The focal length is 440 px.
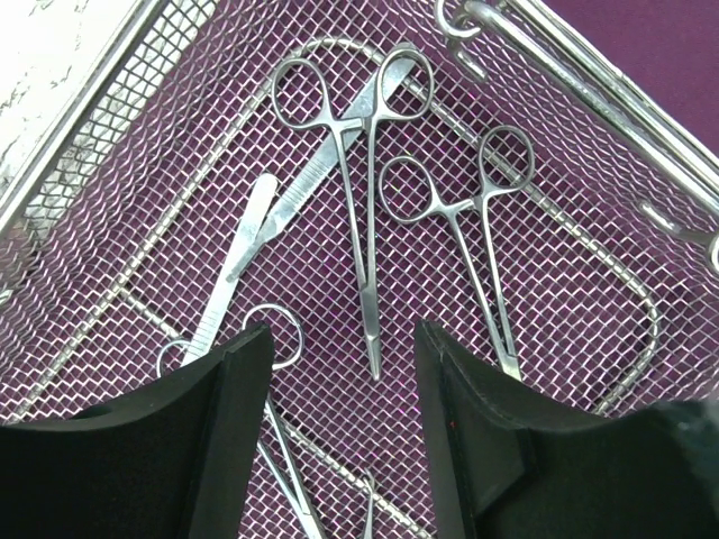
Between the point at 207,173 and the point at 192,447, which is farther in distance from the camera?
the point at 207,173

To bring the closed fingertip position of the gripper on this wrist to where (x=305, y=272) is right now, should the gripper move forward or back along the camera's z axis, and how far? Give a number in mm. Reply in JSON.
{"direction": "forward", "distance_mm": 51}

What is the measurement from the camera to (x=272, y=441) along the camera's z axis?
20.7 centimetres

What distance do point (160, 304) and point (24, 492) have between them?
0.172 meters

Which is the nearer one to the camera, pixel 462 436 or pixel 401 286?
pixel 462 436

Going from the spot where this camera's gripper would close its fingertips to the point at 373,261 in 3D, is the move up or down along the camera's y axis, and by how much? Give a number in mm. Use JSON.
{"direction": "up", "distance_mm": 25}

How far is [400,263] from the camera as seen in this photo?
19.8cm

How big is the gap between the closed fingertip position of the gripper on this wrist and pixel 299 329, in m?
0.053

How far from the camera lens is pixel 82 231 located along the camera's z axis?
0.653ft

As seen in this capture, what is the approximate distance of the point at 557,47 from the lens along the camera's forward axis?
0.401 feet

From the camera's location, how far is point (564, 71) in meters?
0.123

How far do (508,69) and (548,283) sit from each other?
0.303ft

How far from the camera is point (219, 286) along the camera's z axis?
197mm

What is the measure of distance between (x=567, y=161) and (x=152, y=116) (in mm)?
179

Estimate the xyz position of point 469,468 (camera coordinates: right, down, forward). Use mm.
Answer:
(17, 32, 71)

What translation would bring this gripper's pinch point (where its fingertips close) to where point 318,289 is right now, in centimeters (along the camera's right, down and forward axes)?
(-1.3, -1.2, 4.9)

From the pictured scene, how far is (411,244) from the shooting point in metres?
0.196

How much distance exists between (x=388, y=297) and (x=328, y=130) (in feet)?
0.253

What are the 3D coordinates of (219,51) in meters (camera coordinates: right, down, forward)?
(-0.061, -0.095, 0.185)

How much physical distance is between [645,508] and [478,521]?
4.5 centimetres

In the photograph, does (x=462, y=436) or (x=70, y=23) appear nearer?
(x=462, y=436)

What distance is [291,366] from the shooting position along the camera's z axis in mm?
206

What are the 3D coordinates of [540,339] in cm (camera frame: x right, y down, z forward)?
(8.1, 2.9, 20.0)

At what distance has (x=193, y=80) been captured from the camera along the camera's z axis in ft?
0.612

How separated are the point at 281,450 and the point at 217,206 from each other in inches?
4.71
